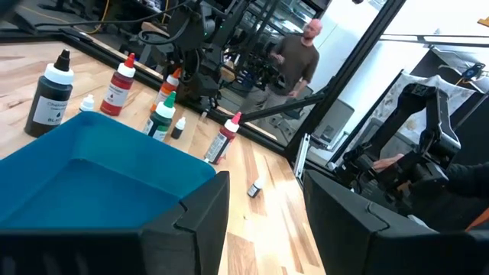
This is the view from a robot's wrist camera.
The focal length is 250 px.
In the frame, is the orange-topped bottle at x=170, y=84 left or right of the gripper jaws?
left

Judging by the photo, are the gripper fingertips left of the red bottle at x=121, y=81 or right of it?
right

